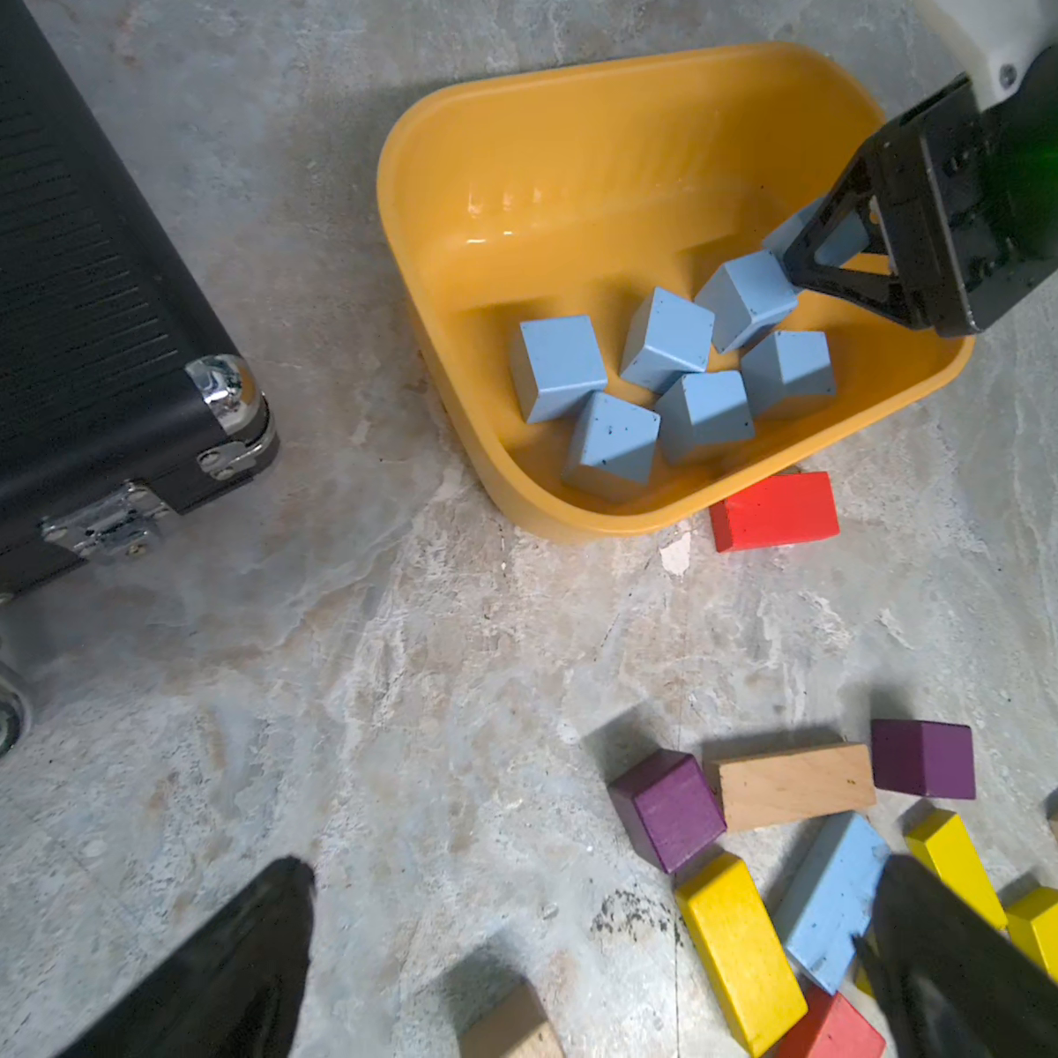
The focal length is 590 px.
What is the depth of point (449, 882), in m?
0.22
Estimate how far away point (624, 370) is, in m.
0.27
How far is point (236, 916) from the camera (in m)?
0.08
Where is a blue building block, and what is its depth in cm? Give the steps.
Position in the image: (747, 292)
Endpoints: (722, 266), (765, 334)
Apparent span = √((765 - 722)² + (334 - 266)²) = 80 px
Real span ≈ 3.6 cm
Distance = focal length · real span / apparent span = 590 · 3.6 / 80 = 26.6 cm
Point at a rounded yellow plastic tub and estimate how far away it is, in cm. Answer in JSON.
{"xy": [570, 189], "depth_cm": 28.1}
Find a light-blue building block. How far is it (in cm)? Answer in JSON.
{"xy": [823, 912], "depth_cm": 24.0}
